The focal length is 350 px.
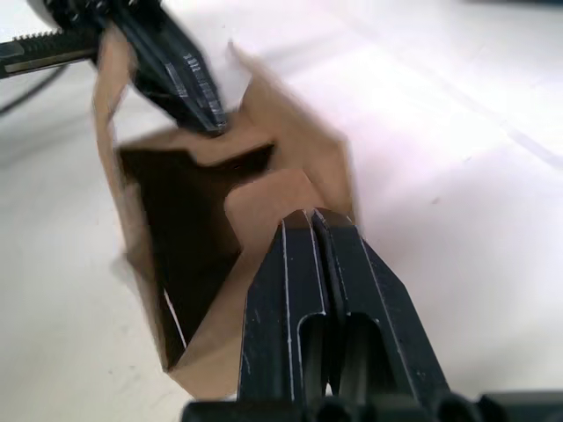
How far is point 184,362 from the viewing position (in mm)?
98

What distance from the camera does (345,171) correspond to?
10.9 centimetres

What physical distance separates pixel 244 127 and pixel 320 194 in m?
0.054

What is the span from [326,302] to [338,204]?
5.3 cm

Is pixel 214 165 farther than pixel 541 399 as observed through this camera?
Yes

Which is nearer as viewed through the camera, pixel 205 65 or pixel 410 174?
pixel 205 65

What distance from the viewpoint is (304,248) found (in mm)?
73

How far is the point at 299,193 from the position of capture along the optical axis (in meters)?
0.117

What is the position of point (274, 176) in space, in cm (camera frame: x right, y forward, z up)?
(-0.2, 12.5, 1.2)

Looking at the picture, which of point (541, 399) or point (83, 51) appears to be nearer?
point (541, 399)

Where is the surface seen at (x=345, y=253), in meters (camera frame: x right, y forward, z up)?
(0.013, 0.071, -0.009)

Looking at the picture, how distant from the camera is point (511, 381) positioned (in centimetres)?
13.2

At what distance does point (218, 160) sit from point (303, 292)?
0.288ft

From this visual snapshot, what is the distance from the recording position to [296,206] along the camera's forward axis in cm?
11.5

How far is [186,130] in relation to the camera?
0.486 feet

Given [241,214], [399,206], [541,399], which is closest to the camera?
[541,399]

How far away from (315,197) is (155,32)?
0.335 ft

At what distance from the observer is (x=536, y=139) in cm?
22.0

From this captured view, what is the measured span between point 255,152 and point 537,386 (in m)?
0.144

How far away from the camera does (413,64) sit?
0.932ft

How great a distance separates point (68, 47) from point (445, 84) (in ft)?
0.827

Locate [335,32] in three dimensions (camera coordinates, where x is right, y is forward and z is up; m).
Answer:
(0.051, 0.317, 0.165)

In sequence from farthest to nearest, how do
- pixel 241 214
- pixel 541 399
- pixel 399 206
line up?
pixel 399 206 → pixel 241 214 → pixel 541 399
